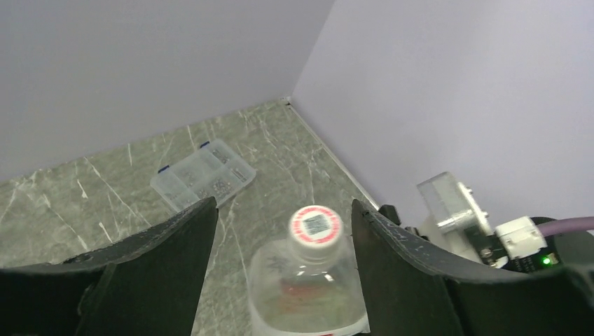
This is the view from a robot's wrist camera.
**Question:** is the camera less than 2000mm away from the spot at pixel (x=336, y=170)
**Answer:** Yes.

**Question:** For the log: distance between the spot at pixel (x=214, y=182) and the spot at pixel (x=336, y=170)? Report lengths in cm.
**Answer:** 36.4cm.

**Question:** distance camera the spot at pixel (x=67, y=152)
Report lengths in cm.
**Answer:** 61.2cm.

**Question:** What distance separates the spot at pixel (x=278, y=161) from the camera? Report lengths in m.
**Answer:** 0.836m.

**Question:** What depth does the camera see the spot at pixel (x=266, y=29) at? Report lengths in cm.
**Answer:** 70.9cm.

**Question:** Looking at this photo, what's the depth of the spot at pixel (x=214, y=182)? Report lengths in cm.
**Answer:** 71.4cm.

